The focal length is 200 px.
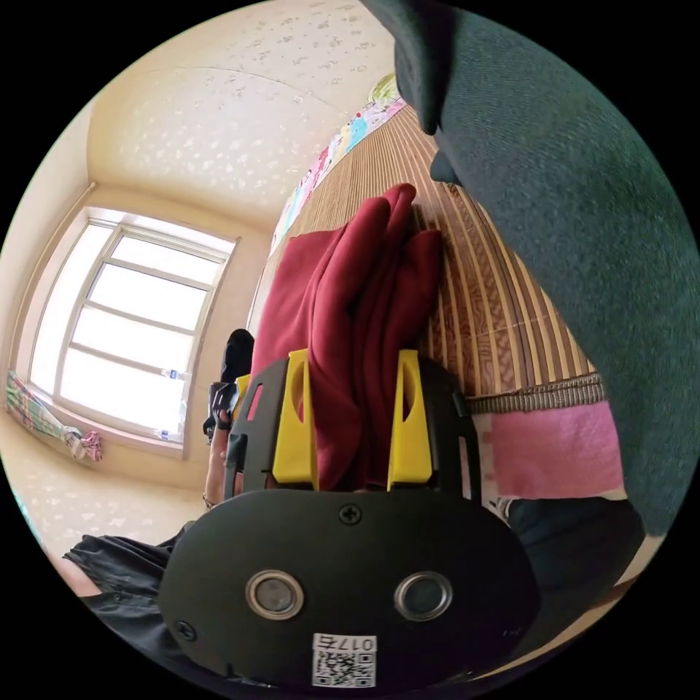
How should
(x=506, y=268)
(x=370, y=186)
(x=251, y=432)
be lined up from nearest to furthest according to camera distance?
(x=251, y=432) → (x=506, y=268) → (x=370, y=186)

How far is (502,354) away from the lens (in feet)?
0.386

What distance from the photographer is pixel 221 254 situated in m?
1.840

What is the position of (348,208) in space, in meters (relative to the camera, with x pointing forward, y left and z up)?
(0.404, 0.004, 0.347)

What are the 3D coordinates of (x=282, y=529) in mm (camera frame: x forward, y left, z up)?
(40, 18, -45)

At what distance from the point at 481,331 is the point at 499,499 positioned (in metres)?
0.122

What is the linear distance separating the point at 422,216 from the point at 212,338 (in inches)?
72.78

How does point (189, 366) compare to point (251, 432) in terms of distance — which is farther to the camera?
point (189, 366)

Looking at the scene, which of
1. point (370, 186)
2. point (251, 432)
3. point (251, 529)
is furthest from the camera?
point (370, 186)

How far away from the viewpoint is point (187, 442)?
1.255m

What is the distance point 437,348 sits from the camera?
165 mm

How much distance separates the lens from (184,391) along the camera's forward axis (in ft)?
4.496

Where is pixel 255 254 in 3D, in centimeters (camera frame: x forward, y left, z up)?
(187.2, 101.5, 108.7)

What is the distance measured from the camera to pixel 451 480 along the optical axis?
2.24 inches

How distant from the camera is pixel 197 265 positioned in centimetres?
172.8

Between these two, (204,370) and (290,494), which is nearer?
(290,494)

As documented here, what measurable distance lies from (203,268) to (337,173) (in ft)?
6.528

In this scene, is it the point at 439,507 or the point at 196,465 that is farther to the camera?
the point at 196,465

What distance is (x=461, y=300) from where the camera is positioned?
0.504 ft

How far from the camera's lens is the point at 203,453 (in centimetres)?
131.4

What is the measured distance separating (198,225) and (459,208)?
2498 mm

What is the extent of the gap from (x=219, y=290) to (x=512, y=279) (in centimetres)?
209.7

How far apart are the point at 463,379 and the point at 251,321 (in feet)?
4.041
